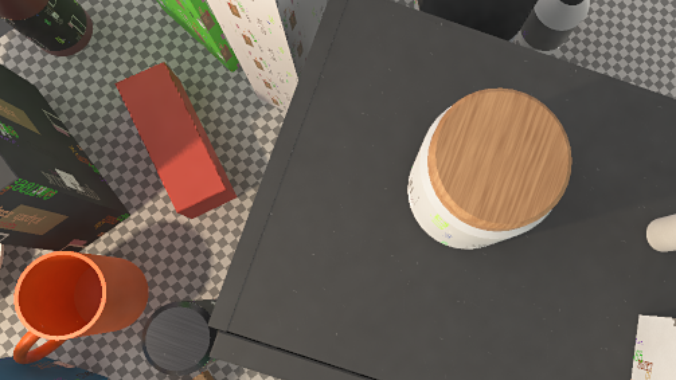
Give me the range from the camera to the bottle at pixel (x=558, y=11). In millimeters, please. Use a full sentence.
In this image, the depth of the bottle at pixel (x=558, y=11) is roughly 567 mm.
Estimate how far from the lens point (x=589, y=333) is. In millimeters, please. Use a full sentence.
Seen from the camera, point (x=589, y=333) lies at a depth of 344 mm.
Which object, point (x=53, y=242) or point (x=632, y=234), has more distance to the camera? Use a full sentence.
Measured from the camera, the farther of point (x=53, y=242) and point (x=632, y=234) is point (x=53, y=242).
